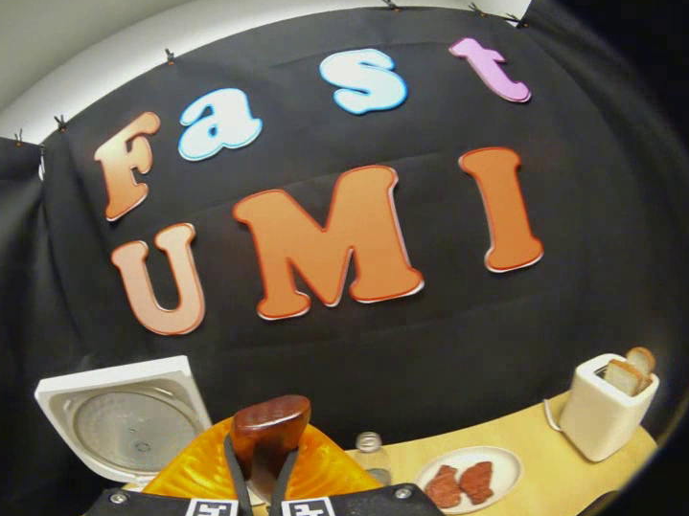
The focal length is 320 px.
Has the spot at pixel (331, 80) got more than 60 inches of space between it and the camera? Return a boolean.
false
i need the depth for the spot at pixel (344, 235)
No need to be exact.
26 inches
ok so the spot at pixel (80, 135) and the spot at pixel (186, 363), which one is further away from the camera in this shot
the spot at pixel (80, 135)
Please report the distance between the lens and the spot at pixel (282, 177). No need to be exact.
26 inches
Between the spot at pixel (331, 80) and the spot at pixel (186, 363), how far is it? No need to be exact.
29 inches
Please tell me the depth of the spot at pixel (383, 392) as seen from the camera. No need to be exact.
26 inches
